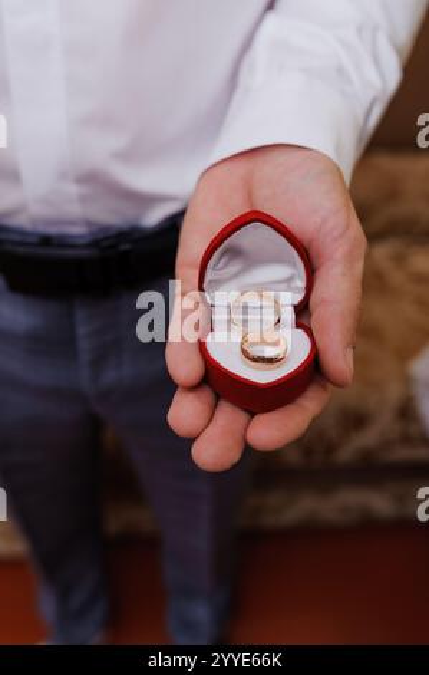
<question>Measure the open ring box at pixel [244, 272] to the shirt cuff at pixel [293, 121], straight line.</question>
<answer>7.6 centimeters.</answer>
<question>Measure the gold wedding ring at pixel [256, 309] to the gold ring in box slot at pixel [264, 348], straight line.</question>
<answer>2.5 centimeters.</answer>
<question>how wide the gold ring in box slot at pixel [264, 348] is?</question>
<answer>2.0 centimeters.</answer>
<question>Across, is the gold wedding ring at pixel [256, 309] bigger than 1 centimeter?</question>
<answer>Yep.</answer>
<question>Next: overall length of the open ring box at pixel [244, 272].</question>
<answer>9.2 centimeters.</answer>
